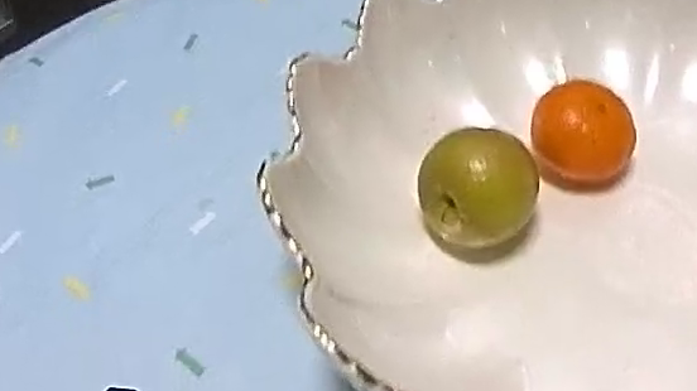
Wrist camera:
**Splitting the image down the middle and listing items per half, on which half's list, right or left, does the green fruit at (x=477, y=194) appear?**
right

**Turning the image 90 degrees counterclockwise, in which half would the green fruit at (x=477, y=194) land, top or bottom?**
top

